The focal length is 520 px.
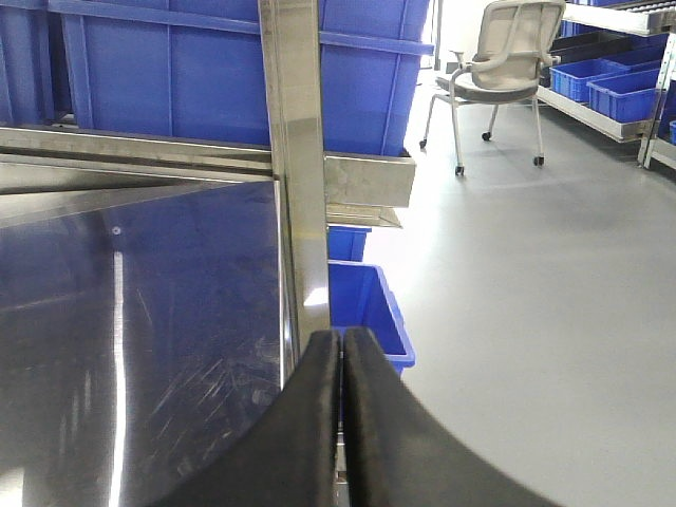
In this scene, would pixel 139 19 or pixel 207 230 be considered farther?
pixel 139 19

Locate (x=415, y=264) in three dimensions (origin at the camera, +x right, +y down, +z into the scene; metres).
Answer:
(0.315, 0.104, 2.036)

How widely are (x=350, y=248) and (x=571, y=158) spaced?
2163 millimetres

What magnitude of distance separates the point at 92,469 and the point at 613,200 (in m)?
2.708

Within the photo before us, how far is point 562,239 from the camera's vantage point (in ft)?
7.180

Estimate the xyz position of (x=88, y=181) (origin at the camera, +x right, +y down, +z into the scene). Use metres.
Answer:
(-0.304, -0.070, 0.651)

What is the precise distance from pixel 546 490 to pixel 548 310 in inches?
28.80

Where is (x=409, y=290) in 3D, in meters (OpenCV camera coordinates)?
(0.266, 0.190, 1.869)

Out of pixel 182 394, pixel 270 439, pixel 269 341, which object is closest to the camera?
pixel 270 439

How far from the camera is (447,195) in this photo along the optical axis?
2.639m

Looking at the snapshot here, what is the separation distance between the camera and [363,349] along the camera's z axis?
105mm

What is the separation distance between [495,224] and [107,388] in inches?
86.31

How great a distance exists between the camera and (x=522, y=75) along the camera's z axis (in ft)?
9.172

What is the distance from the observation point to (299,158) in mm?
646

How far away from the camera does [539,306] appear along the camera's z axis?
5.776 ft

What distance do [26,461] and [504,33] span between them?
2.788 m

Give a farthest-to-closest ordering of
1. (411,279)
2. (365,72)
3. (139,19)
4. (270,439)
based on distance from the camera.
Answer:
(411,279) > (365,72) > (139,19) > (270,439)

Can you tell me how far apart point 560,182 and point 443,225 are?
84.7 cm

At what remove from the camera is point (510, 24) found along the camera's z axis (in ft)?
8.490

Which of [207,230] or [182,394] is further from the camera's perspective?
[207,230]

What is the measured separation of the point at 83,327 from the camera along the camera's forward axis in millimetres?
384

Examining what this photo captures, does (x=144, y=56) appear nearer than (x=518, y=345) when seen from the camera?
Yes

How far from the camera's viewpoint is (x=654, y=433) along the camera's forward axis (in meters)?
1.266
